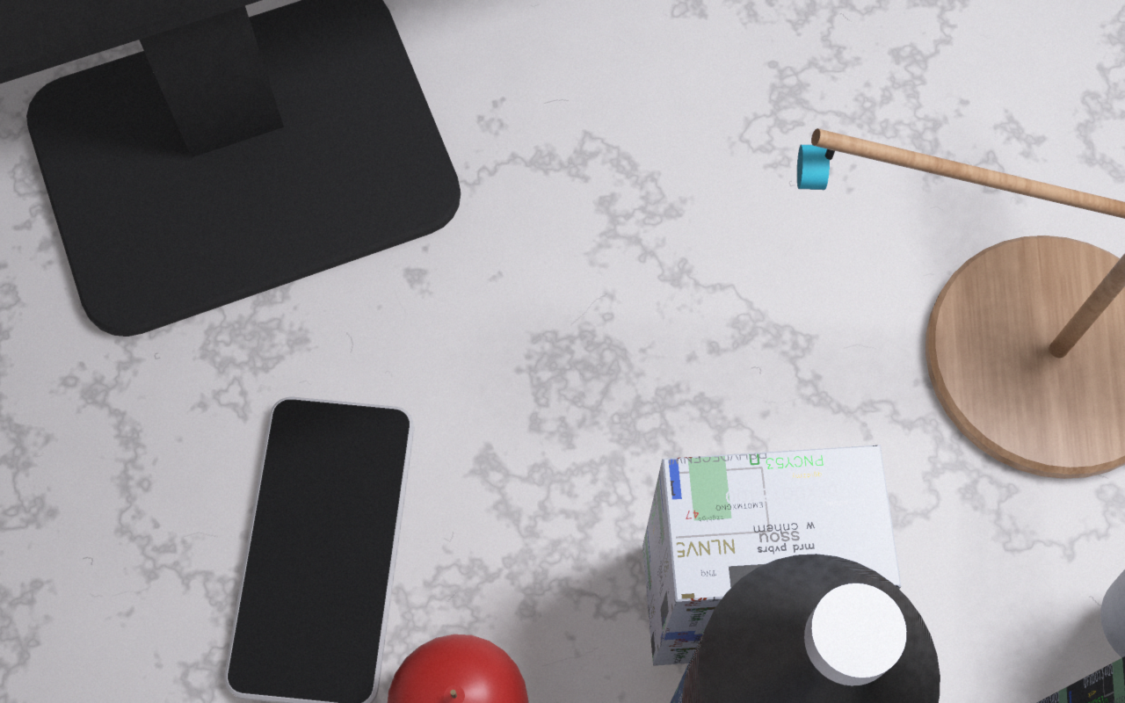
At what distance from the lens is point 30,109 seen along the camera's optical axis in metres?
0.906

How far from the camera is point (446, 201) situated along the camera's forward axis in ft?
2.911

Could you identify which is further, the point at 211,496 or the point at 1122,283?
the point at 211,496

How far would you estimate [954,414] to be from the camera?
842 mm

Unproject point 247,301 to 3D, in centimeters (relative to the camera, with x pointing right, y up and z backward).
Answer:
(-17.5, 2.8, -87.5)

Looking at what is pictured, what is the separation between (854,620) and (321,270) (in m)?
0.460

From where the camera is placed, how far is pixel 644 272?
0.883 meters

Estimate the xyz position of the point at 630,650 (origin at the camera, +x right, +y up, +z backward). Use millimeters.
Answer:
(35, -154, -807)

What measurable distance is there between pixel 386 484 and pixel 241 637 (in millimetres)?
107

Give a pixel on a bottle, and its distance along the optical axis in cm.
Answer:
[812, 642], 50.0 cm

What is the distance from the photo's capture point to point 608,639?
31.84 inches

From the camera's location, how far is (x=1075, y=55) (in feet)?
3.072

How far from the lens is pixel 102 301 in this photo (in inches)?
33.99

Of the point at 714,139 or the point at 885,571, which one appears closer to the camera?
the point at 885,571

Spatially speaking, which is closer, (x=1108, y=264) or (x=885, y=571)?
(x=885, y=571)

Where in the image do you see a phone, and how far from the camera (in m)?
[321,554], 0.815 m

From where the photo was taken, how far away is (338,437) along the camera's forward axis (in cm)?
83.8

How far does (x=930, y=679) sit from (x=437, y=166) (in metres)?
0.450

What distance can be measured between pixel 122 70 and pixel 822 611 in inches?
23.24
